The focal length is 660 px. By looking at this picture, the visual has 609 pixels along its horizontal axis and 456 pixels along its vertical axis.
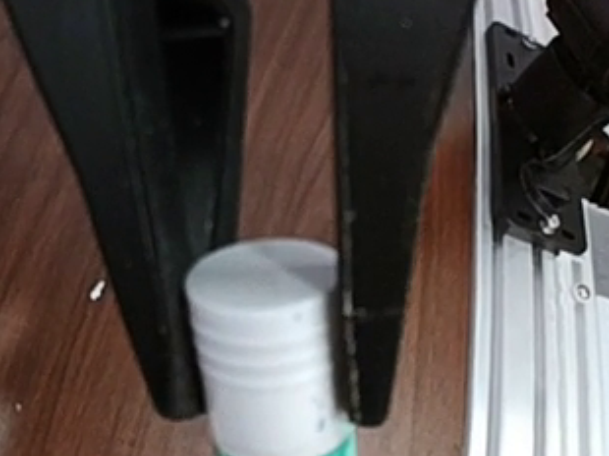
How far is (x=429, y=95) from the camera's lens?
0.06 m

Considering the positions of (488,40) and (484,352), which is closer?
(484,352)

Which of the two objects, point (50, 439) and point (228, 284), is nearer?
point (228, 284)

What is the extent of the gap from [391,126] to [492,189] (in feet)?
1.15

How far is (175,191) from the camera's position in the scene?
7.6 cm

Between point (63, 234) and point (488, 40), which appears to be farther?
point (488, 40)

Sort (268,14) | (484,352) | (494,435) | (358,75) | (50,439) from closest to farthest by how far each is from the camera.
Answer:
(358,75)
(50,439)
(494,435)
(484,352)
(268,14)

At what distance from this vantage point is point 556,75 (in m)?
0.38

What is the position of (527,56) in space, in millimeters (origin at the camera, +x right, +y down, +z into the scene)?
(172, -129, 474)

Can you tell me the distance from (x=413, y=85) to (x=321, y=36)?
366mm

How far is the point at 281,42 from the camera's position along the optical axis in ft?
1.29

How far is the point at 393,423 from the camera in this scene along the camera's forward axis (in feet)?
0.96

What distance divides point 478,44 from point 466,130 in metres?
0.10

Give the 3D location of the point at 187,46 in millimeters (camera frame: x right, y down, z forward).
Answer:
(-19, -29, 101)

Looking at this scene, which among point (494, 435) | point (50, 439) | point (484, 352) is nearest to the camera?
point (50, 439)

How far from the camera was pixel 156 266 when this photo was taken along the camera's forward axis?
0.07 metres

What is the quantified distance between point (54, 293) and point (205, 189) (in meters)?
0.19

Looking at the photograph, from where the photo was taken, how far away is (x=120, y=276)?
2.88 inches

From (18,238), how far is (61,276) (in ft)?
0.08

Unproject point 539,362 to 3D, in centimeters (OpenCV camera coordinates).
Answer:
(12.7, 7.5, 34.1)

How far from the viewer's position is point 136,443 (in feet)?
0.81

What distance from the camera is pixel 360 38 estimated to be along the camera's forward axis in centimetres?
5.9

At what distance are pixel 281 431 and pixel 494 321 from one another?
11.47 inches
